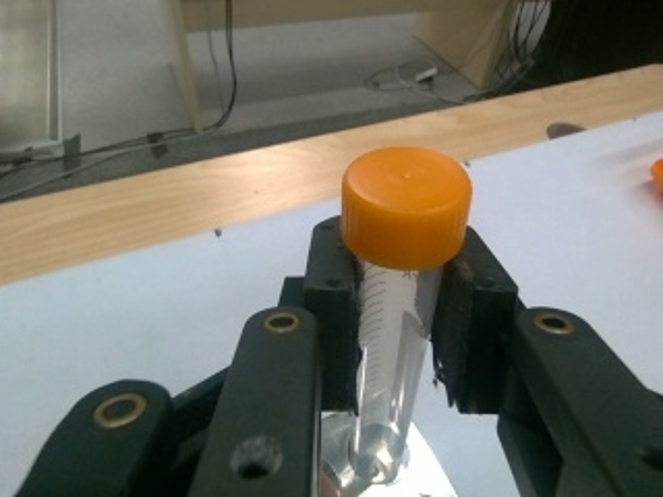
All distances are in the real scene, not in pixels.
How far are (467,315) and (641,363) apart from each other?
224mm

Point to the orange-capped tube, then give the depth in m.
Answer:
(398,311), 0.090 m

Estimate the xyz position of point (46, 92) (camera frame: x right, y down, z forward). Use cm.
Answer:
(-104.4, -57.5, 166.7)

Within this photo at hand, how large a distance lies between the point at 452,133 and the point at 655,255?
19.8cm

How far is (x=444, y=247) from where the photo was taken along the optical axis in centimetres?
8.3

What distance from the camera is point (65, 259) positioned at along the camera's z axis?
0.296m

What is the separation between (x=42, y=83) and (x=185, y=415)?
2.052m

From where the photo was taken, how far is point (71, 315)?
24.5 centimetres

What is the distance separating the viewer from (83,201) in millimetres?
335

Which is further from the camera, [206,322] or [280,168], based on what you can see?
[280,168]

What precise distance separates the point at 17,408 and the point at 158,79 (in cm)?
179.3

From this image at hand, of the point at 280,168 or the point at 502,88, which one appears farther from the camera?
the point at 502,88

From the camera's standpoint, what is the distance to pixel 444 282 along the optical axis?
0.090 m

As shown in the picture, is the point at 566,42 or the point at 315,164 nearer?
the point at 315,164

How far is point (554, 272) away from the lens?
28.3cm

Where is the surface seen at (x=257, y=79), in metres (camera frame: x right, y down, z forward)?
(-0.287, -0.665, 1.774)

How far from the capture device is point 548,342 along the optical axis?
0.224 feet

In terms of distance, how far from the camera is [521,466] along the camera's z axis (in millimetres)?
71
